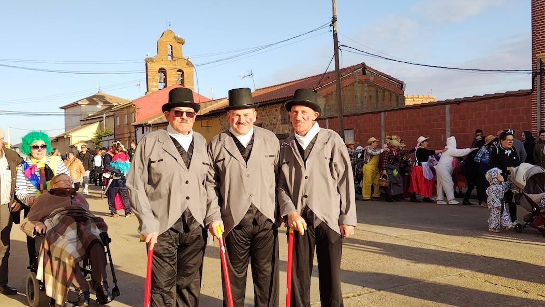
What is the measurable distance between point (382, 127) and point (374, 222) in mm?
10962

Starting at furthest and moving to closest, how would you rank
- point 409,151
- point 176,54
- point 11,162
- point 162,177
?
1. point 176,54
2. point 409,151
3. point 11,162
4. point 162,177

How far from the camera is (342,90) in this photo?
96.7ft

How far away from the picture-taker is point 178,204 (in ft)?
12.1

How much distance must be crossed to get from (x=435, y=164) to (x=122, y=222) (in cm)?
853

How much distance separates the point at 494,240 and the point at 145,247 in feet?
18.5

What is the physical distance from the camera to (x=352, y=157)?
54.6ft

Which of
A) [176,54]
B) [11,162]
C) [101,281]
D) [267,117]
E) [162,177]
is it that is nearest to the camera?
[162,177]

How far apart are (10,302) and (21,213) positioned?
6.64 meters

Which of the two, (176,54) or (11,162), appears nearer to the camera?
(11,162)

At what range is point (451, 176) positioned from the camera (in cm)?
1310

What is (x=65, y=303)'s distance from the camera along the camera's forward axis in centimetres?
476

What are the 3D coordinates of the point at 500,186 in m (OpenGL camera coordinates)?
(3.96, -0.57, -8.70)

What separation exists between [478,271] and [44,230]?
16.2 ft

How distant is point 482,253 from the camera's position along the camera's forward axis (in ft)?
22.8

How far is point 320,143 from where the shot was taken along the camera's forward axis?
3.93 m

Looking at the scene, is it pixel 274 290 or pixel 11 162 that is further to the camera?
pixel 11 162

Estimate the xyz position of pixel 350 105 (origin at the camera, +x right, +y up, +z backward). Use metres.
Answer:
(4.68, 2.88, -30.10)

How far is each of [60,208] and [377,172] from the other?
10.9 metres

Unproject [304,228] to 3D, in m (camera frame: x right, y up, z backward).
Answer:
(0.24, -0.57, -3.79)

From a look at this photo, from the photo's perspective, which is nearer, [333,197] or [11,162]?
[333,197]

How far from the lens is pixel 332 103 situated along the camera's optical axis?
29935 millimetres

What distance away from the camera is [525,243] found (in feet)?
24.8
